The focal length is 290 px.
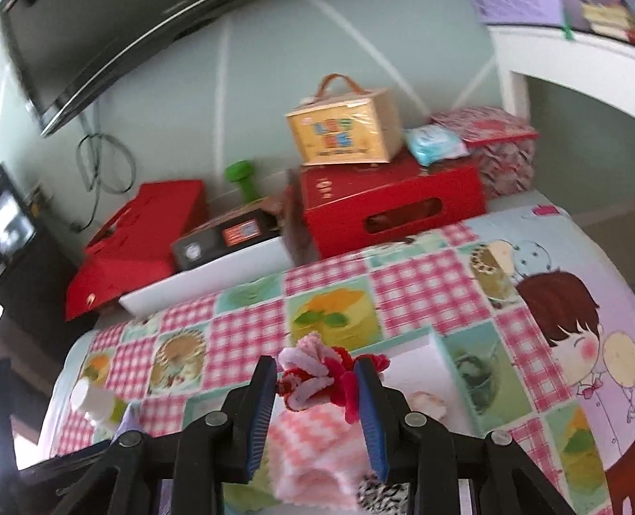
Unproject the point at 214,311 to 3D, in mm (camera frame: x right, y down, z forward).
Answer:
(-161, 82, 433)

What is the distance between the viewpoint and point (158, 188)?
2.128 ft

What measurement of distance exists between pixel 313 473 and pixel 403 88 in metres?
0.726

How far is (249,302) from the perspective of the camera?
42.3 cm

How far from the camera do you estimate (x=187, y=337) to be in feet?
1.346

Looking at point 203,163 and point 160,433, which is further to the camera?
point 203,163

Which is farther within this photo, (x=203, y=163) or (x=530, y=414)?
(x=203, y=163)

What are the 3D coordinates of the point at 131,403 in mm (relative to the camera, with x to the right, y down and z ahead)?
(-292, 221, 345)

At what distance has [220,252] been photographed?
48.7 cm

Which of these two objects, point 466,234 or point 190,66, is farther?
point 190,66

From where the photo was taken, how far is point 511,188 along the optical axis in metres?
0.529

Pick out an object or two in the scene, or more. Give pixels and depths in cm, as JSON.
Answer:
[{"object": "tray", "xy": [437, 354], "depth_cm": 26.2}]

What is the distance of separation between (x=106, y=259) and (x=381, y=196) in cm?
54.5

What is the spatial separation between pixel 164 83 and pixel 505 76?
0.791 meters

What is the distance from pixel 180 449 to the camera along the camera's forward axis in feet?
0.182

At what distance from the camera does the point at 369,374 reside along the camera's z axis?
0.098 metres

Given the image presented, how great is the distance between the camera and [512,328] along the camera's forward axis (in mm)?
257

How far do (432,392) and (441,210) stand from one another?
1.118 feet
